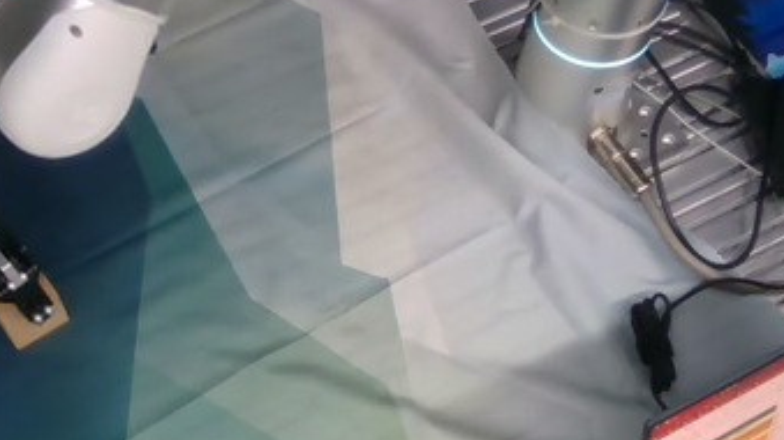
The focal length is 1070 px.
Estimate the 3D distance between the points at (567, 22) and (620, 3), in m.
0.058
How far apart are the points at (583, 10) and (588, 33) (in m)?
0.029
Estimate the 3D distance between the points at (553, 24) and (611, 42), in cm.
6.0
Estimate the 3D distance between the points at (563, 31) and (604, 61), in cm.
5.6
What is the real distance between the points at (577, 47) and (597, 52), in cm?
2.1
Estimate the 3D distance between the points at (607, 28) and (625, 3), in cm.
3.5
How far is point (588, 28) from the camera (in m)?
1.040
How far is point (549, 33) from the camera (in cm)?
107.6
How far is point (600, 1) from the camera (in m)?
1.007
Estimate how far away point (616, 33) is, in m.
1.041
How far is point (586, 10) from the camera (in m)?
1.022
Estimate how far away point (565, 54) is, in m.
1.080
